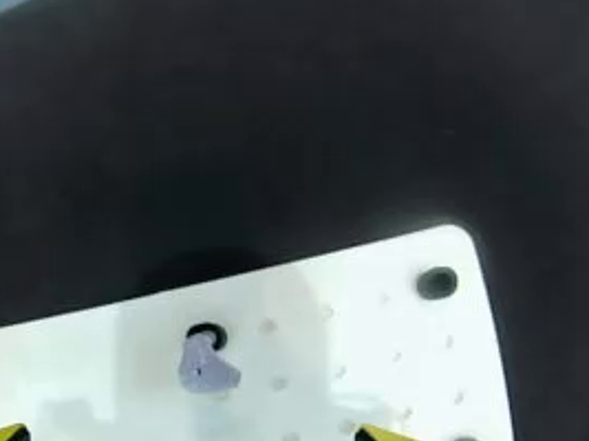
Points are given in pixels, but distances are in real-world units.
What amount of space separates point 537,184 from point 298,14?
12.4 centimetres

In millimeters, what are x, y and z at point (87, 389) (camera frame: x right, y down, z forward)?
(-74, 61, 149)

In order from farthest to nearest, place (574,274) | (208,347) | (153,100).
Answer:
(153,100), (574,274), (208,347)

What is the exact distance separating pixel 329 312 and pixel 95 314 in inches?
3.30

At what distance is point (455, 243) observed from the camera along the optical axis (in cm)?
16.0

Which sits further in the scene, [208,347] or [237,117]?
[237,117]

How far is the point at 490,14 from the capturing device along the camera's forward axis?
0.639ft

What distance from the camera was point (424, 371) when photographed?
0.147m

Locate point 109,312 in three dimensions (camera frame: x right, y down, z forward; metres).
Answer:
(-0.066, 0.033, 0.157)

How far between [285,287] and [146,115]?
9.3cm

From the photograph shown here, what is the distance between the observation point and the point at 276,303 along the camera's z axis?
0.155m

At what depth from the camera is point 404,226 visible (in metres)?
0.168

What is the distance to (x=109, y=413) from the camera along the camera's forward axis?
146 mm

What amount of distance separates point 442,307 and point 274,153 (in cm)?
8.3

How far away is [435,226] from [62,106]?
0.542ft

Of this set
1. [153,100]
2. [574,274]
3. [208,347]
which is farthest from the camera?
[153,100]

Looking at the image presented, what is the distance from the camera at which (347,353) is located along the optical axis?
0.150 metres

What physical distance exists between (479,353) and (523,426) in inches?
1.41

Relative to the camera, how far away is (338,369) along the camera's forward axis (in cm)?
14.8

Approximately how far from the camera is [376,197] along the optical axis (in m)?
0.171

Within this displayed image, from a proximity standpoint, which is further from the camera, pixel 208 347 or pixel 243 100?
pixel 243 100

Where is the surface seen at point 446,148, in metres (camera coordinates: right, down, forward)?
(0.060, -0.029, 0.176)

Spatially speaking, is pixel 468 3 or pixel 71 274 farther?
pixel 468 3
